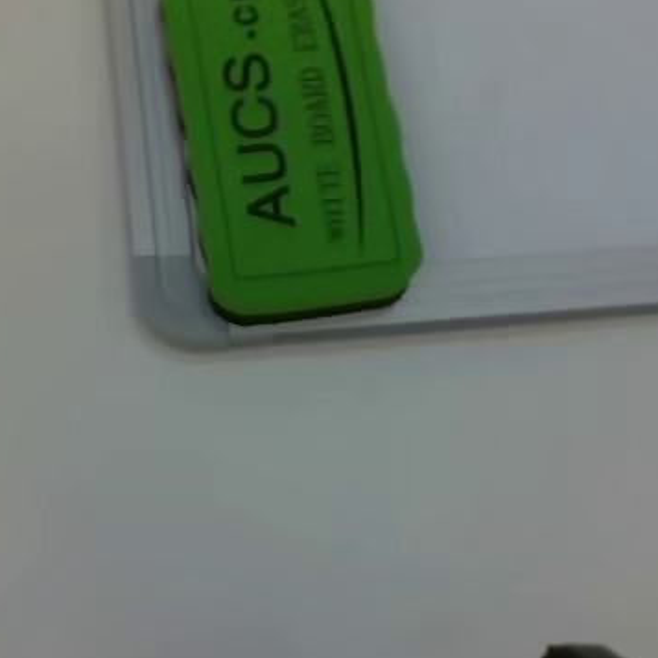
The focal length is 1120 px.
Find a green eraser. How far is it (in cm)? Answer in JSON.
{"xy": [293, 139], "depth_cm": 30.5}
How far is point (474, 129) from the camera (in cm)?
33.0
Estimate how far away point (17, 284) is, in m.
0.320
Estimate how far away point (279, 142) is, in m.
0.304
